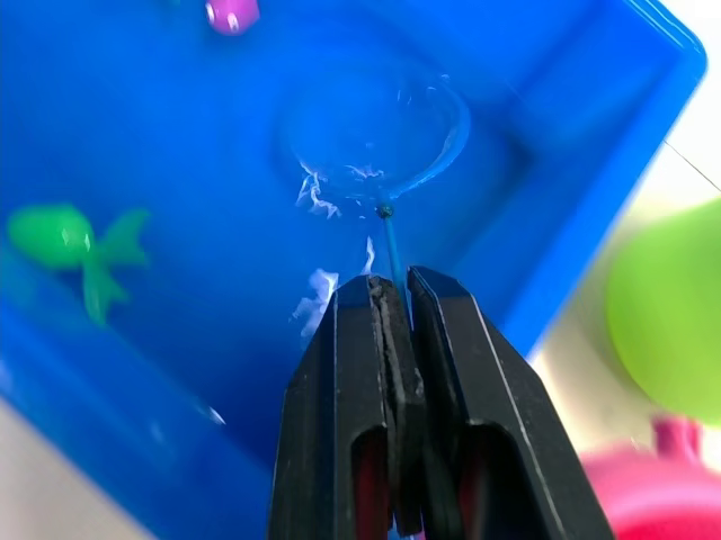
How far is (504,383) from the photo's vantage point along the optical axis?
0.199 feet

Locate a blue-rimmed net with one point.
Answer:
[379,134]

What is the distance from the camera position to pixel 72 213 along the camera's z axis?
0.132 m

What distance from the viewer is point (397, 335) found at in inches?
2.75

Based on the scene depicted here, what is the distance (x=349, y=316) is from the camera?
71 mm

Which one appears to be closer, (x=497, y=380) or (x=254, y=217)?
(x=497, y=380)

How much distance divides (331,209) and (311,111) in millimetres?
44

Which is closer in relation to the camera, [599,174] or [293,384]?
[293,384]

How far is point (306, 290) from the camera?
15.9 cm

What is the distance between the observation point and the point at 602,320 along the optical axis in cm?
20.1

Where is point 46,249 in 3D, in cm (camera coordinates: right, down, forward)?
(-8.9, -0.5, 12.3)

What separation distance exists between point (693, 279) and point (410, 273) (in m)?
0.136

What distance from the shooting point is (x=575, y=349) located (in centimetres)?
19.2

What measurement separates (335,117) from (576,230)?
105 millimetres

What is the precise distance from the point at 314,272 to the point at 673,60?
0.488 feet

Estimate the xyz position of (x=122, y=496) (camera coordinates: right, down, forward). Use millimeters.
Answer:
(-40, 39, 74)

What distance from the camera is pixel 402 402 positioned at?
2.36 inches

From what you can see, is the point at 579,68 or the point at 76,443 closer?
the point at 76,443
